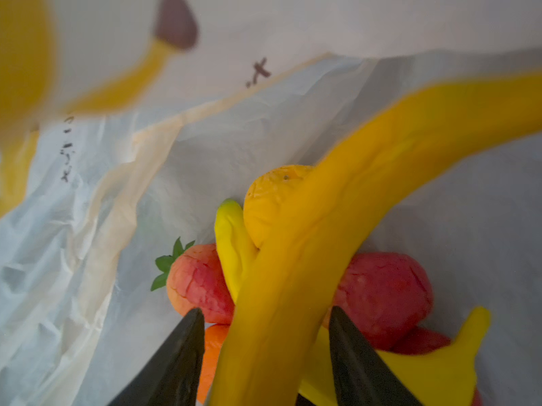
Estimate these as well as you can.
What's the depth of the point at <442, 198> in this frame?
14.4 centimetres
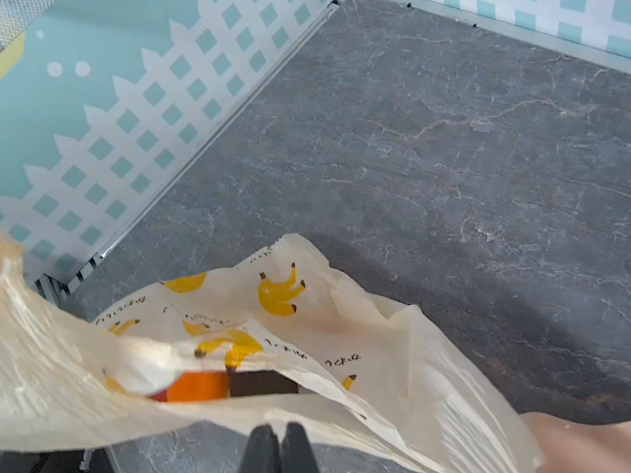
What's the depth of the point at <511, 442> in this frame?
30.8 centimetres
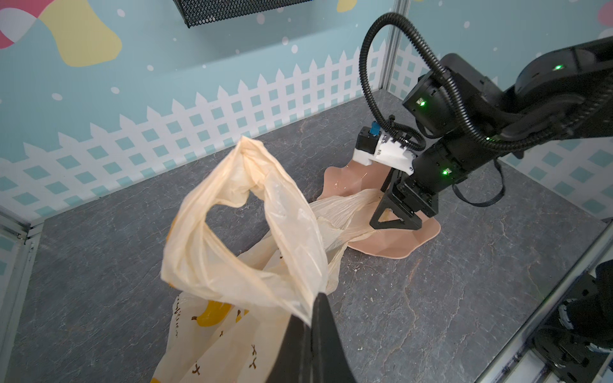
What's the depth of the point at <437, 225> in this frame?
42.1 centimetres
